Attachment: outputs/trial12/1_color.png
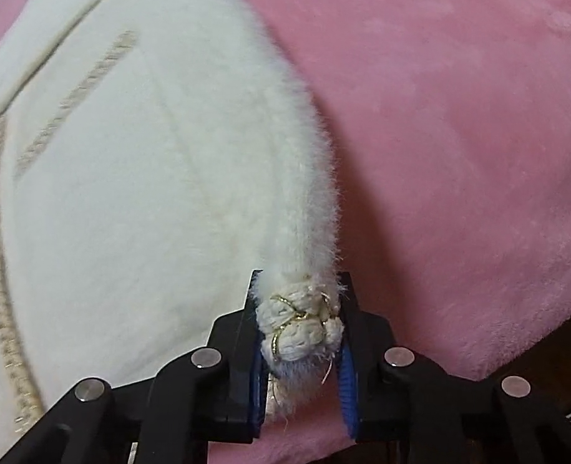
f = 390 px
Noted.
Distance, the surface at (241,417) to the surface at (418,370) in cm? 3.9
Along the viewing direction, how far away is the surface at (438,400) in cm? 6.9
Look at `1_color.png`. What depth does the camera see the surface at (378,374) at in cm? 8.1
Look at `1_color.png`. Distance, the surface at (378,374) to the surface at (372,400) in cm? 0.8
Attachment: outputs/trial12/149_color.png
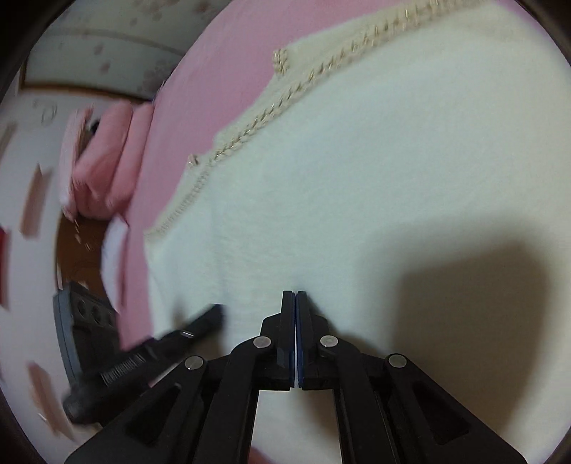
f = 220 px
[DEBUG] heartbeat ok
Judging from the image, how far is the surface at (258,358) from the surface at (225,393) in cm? 2.0
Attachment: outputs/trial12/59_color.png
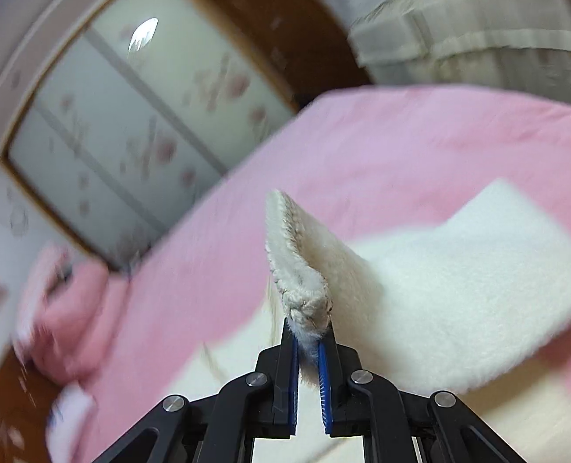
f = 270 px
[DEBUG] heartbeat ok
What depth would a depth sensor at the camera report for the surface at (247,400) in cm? 6.6
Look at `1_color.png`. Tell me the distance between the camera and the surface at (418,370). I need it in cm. 7.8
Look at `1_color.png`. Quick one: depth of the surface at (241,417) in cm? 7.1
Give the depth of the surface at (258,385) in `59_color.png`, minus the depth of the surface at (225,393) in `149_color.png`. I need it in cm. 2.1
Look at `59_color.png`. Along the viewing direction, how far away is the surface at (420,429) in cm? 5.4
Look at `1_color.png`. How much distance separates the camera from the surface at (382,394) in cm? 7.6
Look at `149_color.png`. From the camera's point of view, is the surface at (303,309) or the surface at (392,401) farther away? surface at (303,309)
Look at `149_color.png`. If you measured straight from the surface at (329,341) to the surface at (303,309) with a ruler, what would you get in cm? 2.7
